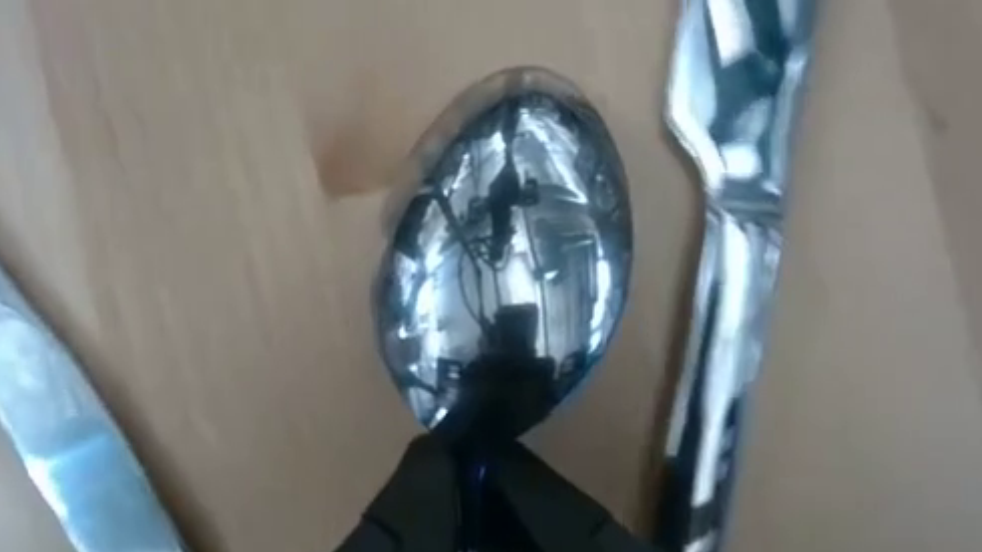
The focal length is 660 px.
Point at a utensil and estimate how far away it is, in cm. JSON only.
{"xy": [523, 215], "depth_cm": 9.9}
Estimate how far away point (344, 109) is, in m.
0.11
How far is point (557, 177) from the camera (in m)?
0.10
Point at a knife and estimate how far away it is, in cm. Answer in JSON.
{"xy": [85, 470], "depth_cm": 11.6}
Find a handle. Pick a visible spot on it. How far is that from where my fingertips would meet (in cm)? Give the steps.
Where the fingertips would meet: at (477, 469), depth ~ 10.9 cm
Handle: at (742, 237), depth ~ 10.1 cm
Forward = object depth - fingertip depth = 10.1 - 10.9 = -0.8 cm
Right of the fingertips ~ 4.0 cm
Down from the fingertips ~ -3.7 cm
Total distance = sqrt(forward**2 + right**2 + down**2) = sqrt((-0.8)**2 + 4.0**2 + (-3.7)**2) = 5.5 cm
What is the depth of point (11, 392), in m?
0.12
